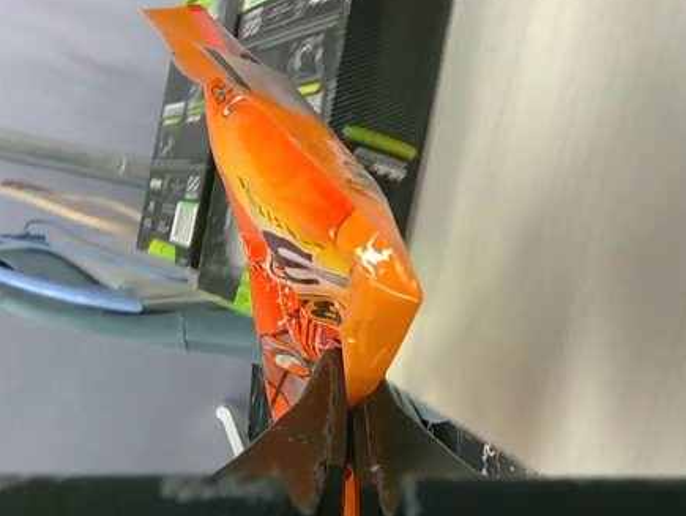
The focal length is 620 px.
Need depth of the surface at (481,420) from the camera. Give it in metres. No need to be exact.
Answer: ~0.23 metres.
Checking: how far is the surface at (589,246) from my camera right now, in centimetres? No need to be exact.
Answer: ~20 centimetres.
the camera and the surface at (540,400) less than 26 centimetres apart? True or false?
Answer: True.
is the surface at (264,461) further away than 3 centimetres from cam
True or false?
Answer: True.
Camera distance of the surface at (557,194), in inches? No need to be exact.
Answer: ~8 inches.
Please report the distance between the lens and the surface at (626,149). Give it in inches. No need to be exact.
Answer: ~8 inches.
